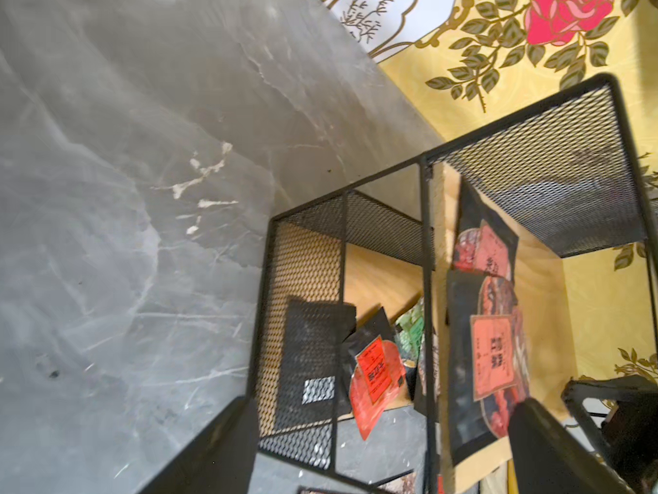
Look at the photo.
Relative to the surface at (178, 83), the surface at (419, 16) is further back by 0.133m.
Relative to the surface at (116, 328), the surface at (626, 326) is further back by 0.408m.
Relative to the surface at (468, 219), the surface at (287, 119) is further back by 0.142m.
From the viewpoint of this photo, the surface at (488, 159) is 0.171m away.
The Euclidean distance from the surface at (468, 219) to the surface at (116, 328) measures 0.215m.
